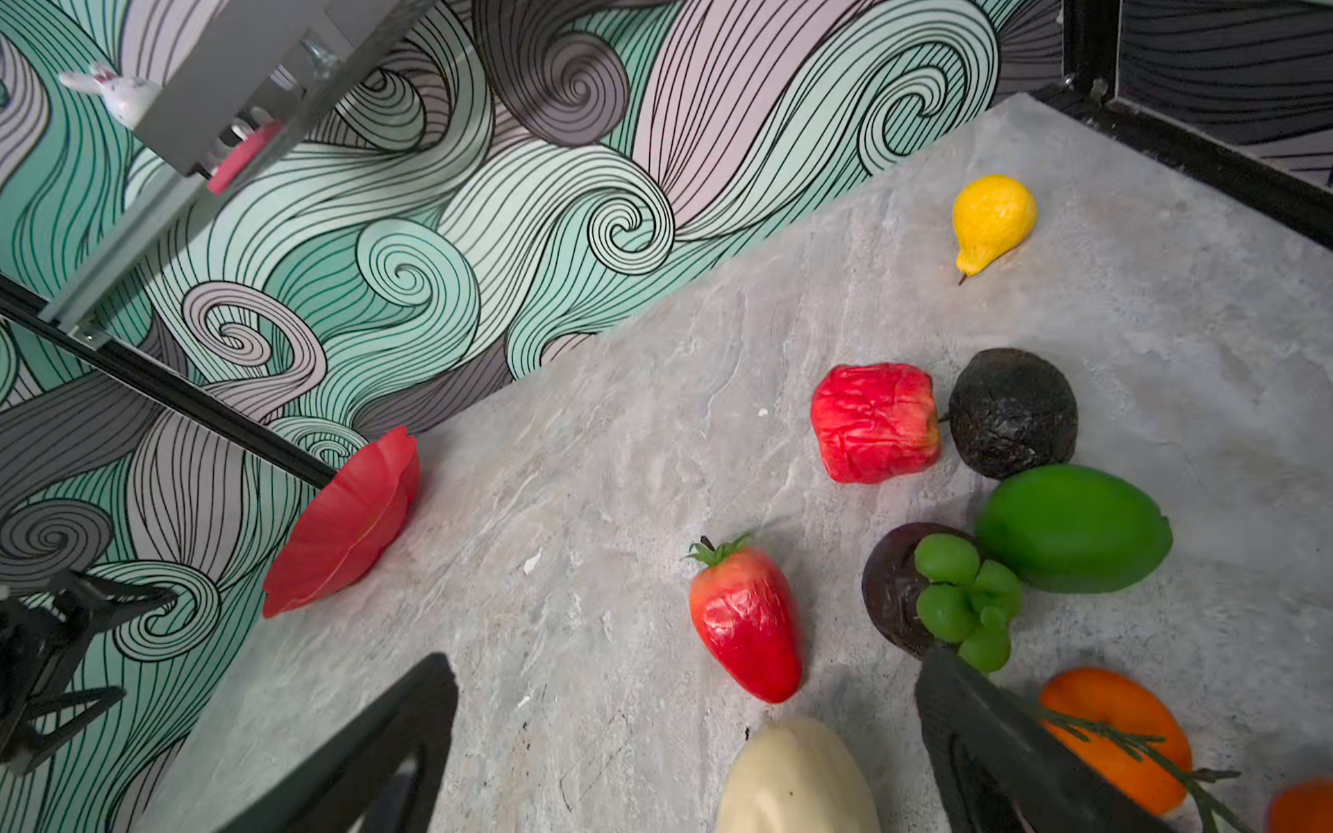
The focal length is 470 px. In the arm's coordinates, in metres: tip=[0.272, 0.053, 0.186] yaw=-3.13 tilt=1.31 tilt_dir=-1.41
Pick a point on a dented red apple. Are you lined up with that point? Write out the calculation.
Dented red apple: at (872, 406)
Spot straight below the gripper: (865, 799)
Gap right in the image ≈ 0.057 m
Gap up in the image ≈ 0.155 m
Image right, in the arm's axes = (cos(yaw), sin(yaw)) = (cos(-3.13), sin(-3.13)) = (-1.000, -0.012)
Image up, in the arm's axes = (-sin(yaw), cos(yaw)) = (0.012, -1.000)
Move = gap right × image right + gap up × image up = 0.057 × (-1.000, -0.012) + 0.155 × (0.012, -1.000) = (-0.055, -0.156) m
Goal = tip + move = (0.272, 0.053) + (-0.055, -0.156) = (0.217, -0.103) m
Distance to move = √((-0.055)² + (-0.156)²) = 0.165 m
Lined up (within 0.02 m)? 0.165 ≥ 0.02, so no
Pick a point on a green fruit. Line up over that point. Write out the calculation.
Green fruit: at (1071, 527)
Spot straight below the gripper: (865, 799)
Gap right in the image ≈ 0.110 m
Gap up in the image ≈ 0.073 m
Image right, in the arm's axes = (cos(yaw), sin(yaw)) = (cos(-3.13), sin(-3.13)) = (-1.000, -0.012)
Image up, in the arm's axes = (-sin(yaw), cos(yaw)) = (0.012, -1.000)
Move = gap right × image right + gap up × image up = 0.110 × (-1.000, -0.012) + 0.073 × (0.012, -1.000) = (-0.109, -0.074) m
Goal = tip + move = (0.272, 0.053) + (-0.109, -0.074) = (0.163, -0.021) m
Distance to move = √((-0.109)² + (-0.074)²) = 0.132 m
Lined up before the move (within 0.02 m)? 0.132 ≥ 0.02, so no
